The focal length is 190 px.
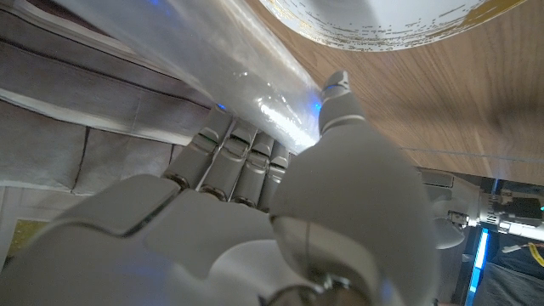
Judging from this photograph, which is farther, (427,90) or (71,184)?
(71,184)

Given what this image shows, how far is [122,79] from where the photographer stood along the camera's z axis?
0.48 metres

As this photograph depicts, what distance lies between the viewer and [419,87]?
0.995 ft

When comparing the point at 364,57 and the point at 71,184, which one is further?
the point at 71,184

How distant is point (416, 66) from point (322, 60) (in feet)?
0.44

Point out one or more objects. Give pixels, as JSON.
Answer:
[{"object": "roll", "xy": [213, 71]}]

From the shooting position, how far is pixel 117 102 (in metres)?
0.48

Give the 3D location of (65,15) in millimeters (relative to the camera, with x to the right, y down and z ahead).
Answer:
(-451, -288, 410)

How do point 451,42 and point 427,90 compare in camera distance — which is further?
point 427,90

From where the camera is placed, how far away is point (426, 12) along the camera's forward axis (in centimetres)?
18.9

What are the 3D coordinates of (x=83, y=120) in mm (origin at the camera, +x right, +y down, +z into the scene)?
(-452, -86, 450)

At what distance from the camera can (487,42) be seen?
200 millimetres

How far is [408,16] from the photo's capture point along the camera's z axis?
200mm

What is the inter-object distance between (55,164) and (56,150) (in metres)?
0.03

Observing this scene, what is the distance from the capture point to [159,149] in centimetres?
51.1

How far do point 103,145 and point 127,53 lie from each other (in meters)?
0.22

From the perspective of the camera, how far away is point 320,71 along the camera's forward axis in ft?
1.16

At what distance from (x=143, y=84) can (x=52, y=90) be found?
17.1 centimetres
